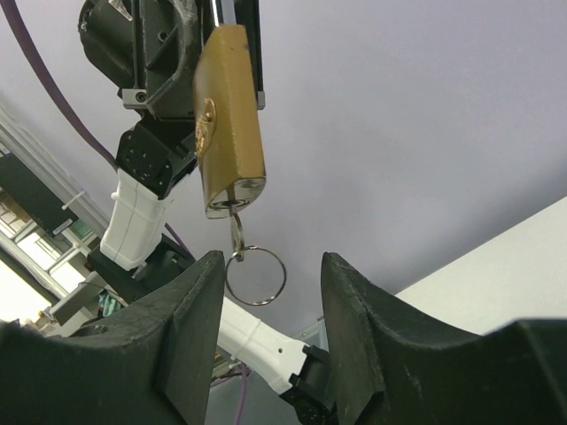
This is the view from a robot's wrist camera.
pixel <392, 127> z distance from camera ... 68.9 cm
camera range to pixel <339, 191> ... 74.1 cm
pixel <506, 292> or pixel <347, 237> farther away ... Pixel <347, 237>
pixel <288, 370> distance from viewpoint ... 51.4 cm
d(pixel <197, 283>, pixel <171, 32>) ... 14.9 cm
